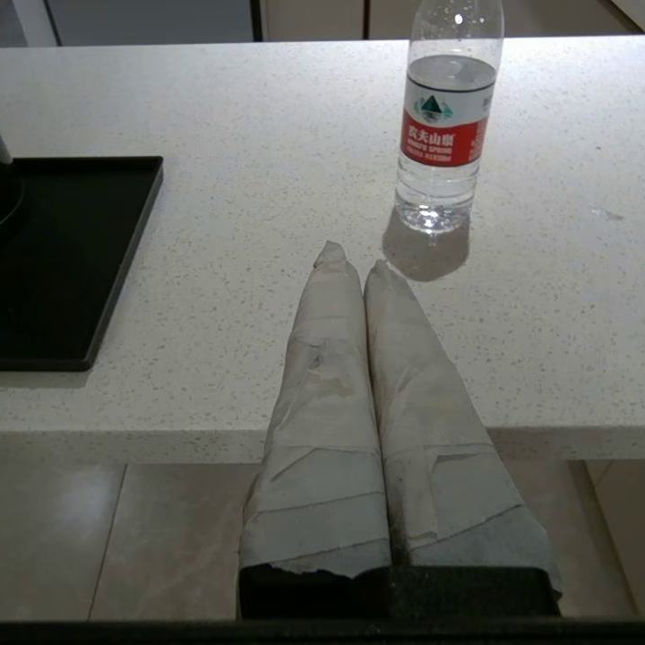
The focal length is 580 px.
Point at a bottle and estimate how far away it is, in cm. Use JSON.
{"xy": [450, 79], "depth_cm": 37.7}
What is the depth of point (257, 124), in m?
0.588
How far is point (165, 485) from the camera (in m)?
1.200
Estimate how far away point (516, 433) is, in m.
0.340
